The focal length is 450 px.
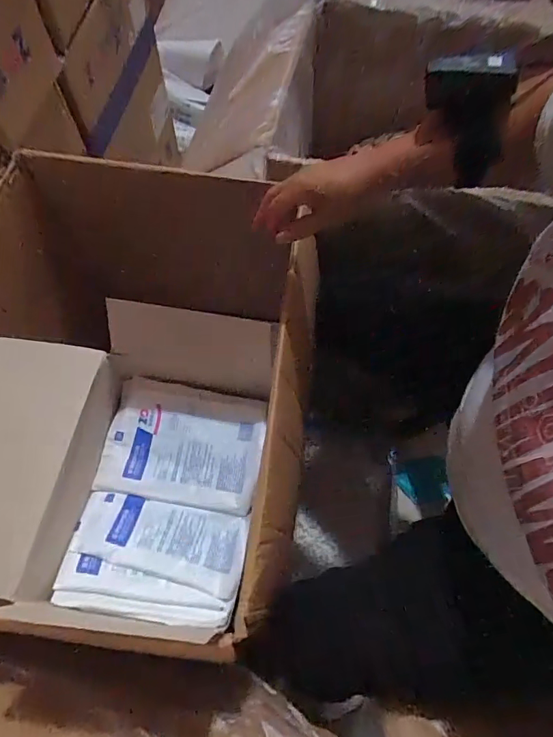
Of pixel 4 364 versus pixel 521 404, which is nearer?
pixel 521 404

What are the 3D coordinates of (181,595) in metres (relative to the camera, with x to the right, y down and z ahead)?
(-0.100, 0.240, 0.481)

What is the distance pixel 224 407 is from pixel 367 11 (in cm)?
75.0

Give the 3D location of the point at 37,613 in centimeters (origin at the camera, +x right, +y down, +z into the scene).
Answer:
(-23.3, 23.9, 44.3)

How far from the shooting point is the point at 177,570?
19.39 inches

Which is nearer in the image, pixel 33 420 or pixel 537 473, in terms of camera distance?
pixel 537 473

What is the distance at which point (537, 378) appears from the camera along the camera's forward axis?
297 mm

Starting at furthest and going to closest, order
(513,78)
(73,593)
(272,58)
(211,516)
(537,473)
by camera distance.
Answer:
(272,58) → (211,516) → (73,593) → (513,78) → (537,473)

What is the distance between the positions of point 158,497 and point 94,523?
0.238ft

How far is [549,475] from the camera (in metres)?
0.28

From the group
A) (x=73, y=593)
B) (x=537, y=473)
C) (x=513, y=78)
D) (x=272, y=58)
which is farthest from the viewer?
(x=272, y=58)

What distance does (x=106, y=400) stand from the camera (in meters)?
0.54

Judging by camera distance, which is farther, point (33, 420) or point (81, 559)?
point (33, 420)

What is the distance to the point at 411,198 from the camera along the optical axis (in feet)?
1.51

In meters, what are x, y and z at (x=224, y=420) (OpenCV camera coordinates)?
(-0.066, 0.065, 0.572)

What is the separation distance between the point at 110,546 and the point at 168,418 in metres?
0.16

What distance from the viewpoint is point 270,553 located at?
0.45 metres

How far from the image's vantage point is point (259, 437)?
0.56 meters

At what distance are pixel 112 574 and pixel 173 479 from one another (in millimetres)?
117

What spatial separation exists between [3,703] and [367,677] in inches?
14.95

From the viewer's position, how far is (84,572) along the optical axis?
0.47 meters

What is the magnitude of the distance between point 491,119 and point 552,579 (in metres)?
0.37

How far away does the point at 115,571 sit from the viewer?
1.578 ft
